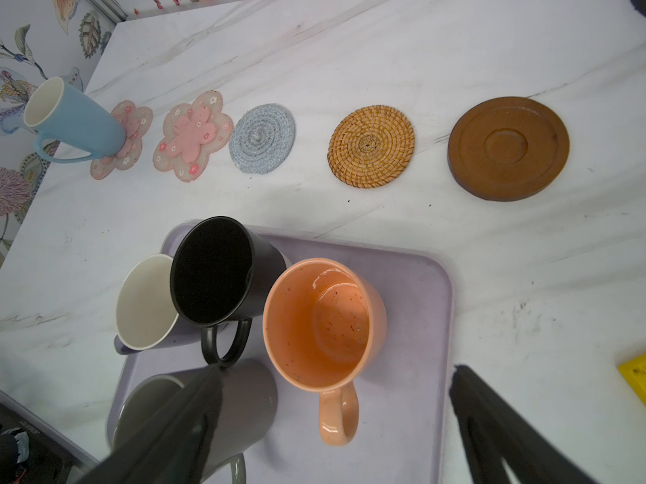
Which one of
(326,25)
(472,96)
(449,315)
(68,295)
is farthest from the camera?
(68,295)

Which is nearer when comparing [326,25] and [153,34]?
[326,25]

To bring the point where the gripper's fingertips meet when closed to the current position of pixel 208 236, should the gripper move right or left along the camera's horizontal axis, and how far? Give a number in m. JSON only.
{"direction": "left", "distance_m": 0.114}

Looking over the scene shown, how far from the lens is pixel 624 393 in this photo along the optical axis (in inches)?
7.98

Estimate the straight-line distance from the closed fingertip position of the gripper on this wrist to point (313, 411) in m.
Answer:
0.21

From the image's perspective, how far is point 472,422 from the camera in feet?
0.28

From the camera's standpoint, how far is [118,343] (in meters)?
0.29

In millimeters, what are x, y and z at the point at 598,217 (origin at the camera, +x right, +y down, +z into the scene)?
(251, -21, 233)

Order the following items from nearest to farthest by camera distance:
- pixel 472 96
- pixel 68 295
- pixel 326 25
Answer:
pixel 472 96 < pixel 326 25 < pixel 68 295

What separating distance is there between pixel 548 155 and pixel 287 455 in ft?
1.24

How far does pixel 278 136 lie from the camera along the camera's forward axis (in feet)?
1.25

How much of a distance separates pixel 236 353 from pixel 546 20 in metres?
0.48

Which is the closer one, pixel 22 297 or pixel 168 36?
pixel 22 297

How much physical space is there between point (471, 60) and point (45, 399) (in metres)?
0.72

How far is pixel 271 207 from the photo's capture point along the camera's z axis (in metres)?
0.36

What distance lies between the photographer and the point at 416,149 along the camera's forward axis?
1.014 feet

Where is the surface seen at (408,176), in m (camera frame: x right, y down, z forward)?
(0.099, -0.071, 0.305)

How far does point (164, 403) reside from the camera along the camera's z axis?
9.47 inches

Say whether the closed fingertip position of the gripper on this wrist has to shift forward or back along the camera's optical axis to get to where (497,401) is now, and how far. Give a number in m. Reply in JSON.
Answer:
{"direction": "back", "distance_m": 0.023}

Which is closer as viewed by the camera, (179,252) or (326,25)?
(179,252)

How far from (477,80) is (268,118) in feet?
0.91

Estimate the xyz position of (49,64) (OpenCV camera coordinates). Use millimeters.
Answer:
(-585, -356, 596)

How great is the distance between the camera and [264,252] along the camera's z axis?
0.25m

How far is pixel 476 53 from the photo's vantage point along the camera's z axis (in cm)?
31.0

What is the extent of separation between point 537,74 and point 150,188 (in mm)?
552

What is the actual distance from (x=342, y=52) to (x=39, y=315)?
61.8 centimetres

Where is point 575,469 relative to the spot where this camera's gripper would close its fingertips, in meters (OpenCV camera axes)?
(0.048, -0.003, -0.041)
